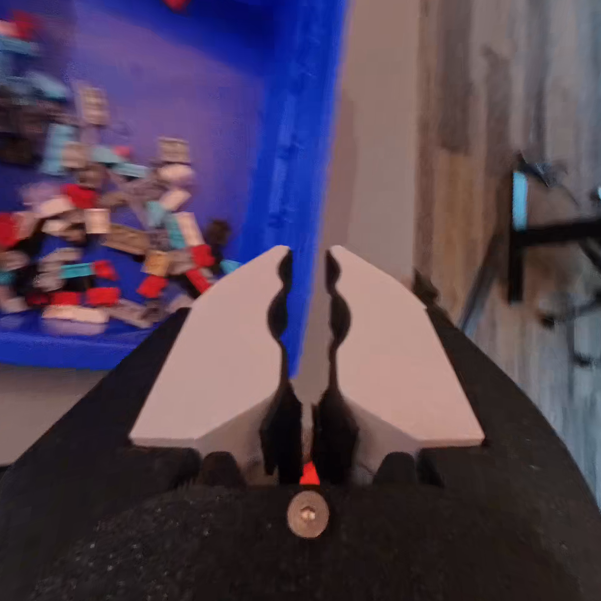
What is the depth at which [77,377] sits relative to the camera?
0.232 metres

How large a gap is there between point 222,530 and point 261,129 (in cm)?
27.5

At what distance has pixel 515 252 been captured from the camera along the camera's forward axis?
1426 mm

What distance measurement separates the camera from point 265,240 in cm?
22.7

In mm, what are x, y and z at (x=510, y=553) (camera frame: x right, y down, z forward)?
(28, 33, 48)

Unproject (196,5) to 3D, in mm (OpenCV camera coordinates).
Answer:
(-76, -220, 245)

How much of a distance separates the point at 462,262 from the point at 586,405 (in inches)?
41.95

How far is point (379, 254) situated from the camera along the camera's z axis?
0.327 meters

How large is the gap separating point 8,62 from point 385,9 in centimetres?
31.8

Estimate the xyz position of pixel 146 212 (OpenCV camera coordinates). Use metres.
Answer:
(-0.104, -0.061, 0.238)

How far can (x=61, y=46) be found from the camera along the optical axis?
0.214 metres

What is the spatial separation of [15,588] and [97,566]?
0.012 metres

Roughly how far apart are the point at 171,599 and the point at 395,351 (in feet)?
0.191

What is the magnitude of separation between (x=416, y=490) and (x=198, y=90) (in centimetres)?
28.3

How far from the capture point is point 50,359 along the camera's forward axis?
0.186 m

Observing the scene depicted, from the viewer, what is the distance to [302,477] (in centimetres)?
28.4

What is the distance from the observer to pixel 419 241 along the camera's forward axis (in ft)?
4.131

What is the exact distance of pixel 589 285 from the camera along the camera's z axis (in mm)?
1693
